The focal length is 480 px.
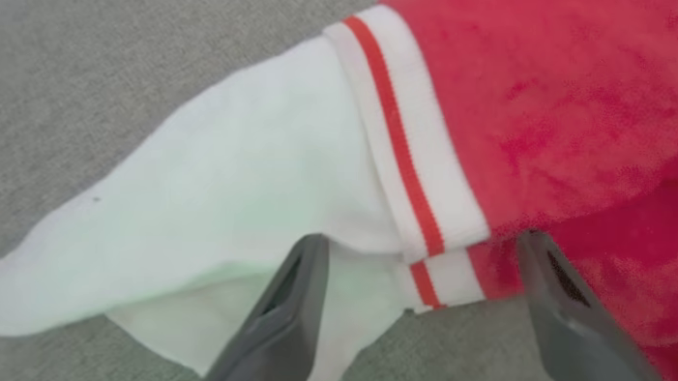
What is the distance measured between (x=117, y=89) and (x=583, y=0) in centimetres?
15.5

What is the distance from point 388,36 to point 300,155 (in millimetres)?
31

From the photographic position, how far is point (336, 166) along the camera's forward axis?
0.100 meters

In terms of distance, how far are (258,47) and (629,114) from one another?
0.401ft

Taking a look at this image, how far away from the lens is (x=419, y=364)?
4.54 inches

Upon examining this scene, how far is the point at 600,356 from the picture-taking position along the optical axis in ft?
0.213

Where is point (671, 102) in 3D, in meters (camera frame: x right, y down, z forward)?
(0.066, -0.018, 0.084)

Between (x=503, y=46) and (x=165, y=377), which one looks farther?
(x=165, y=377)

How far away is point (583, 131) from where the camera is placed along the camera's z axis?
8.7 centimetres

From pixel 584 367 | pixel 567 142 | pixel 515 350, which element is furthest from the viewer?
pixel 515 350

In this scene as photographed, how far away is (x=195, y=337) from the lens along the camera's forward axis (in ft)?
0.417

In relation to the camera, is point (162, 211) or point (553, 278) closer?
point (553, 278)

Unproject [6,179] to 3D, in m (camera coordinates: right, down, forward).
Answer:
(-0.110, -0.004, 0.177)

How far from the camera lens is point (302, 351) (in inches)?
3.34

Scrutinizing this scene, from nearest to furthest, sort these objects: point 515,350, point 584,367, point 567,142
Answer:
point 584,367 < point 567,142 < point 515,350

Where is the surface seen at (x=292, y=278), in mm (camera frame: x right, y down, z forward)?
(-8, 16, 93)

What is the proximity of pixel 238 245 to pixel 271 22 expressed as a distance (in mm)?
93

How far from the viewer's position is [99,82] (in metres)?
0.183

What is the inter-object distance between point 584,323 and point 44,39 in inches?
8.78

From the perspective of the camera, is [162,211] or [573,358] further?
[162,211]

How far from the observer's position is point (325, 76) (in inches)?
3.97

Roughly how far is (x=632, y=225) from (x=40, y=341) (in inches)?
6.26

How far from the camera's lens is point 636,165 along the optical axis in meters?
0.085
